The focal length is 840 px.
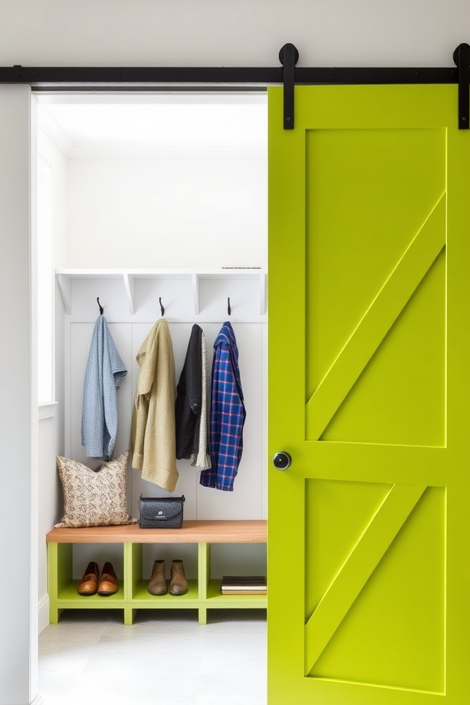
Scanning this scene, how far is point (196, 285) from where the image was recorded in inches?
183

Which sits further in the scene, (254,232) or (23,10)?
(254,232)

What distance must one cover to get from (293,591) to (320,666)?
0.90ft

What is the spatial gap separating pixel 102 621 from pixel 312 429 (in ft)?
7.24

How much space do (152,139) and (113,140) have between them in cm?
22

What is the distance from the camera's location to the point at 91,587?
435cm

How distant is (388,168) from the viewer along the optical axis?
2.77m

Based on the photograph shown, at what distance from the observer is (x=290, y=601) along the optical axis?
8.94 ft

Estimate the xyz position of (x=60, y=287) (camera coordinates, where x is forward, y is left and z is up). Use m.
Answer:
(4.67, 0.95, 0.35)

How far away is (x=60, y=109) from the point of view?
4293 millimetres

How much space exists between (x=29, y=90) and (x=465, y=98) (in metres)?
1.41

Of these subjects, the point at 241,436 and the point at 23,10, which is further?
the point at 241,436

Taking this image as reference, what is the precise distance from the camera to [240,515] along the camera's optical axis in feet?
15.7

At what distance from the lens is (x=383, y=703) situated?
8.70 feet

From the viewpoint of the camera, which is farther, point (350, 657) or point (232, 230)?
point (232, 230)

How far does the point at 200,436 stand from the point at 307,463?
185cm

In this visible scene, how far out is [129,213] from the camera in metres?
4.96

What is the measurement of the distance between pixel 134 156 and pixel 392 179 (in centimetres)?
251

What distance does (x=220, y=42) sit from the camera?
287cm

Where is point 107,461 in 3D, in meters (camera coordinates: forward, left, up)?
(4.70, 0.71, -0.61)

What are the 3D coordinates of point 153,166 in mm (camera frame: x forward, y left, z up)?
(4971, 466, 1059)
